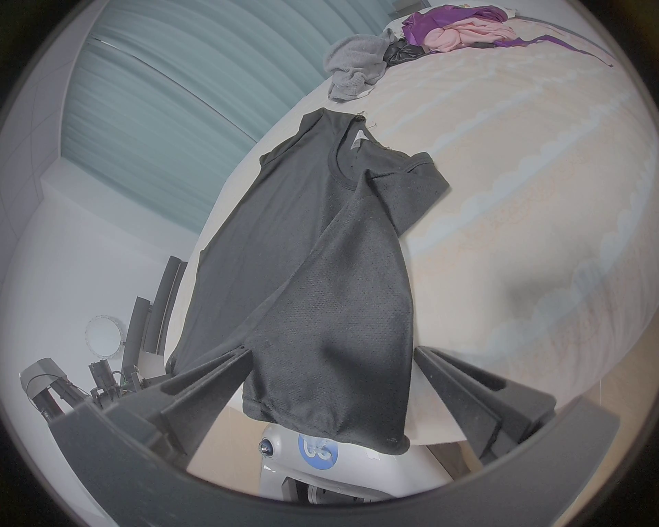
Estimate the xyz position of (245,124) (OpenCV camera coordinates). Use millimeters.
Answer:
(-715, -1191, 1195)

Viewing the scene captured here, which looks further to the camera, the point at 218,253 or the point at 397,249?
the point at 218,253

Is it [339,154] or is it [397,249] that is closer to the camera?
[397,249]

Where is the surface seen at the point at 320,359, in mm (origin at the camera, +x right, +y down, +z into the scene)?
(-5, 63, 108)

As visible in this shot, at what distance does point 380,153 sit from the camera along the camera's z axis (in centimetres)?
16.4

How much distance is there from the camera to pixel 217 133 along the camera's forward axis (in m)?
1.21

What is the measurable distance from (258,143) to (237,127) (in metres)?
0.49

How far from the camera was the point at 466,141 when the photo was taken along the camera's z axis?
0.360 ft

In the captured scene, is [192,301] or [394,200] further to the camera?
[192,301]

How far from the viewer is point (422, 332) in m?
0.09

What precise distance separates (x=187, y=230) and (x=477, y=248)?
9.707 feet

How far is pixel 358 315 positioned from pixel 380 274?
3.0cm

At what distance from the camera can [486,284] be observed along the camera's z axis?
2.99 inches

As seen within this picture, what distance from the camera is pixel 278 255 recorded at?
0.21 metres

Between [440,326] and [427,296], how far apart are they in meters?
0.02

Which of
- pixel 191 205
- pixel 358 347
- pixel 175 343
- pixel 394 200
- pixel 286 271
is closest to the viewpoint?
pixel 358 347

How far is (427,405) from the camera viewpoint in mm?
72

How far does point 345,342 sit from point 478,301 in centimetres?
8.0

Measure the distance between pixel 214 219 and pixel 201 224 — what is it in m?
1.89

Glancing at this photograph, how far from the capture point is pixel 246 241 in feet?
0.98

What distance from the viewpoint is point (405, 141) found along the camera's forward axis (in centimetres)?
15.6

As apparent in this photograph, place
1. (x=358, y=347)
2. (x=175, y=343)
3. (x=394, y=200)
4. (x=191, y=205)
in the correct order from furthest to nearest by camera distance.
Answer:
(x=191, y=205) → (x=175, y=343) → (x=394, y=200) → (x=358, y=347)

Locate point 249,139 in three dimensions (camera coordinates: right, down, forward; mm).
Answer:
(-711, -1108, 1322)
